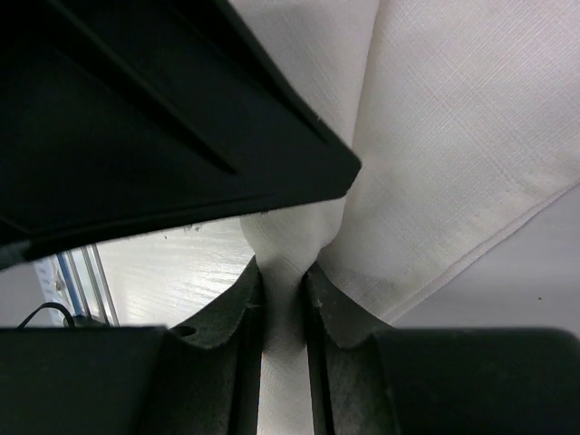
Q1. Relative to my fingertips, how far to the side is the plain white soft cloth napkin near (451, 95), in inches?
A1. Right: 2.0 in.

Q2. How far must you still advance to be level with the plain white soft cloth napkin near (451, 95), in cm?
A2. Around 1.3 cm.

